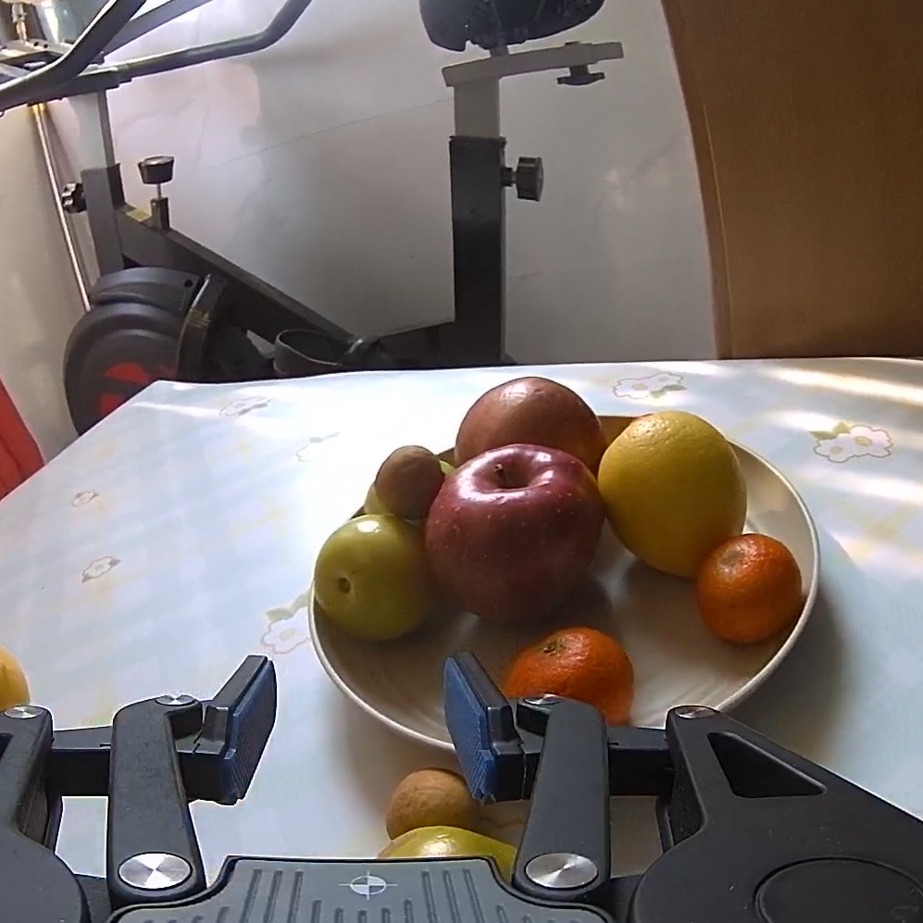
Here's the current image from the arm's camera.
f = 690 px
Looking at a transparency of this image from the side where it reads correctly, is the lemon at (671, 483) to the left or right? right
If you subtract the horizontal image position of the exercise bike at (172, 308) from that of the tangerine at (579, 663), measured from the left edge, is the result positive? yes
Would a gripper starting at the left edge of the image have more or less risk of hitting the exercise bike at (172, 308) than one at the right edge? more
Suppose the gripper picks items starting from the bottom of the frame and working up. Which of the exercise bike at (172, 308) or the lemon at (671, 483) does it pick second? the exercise bike
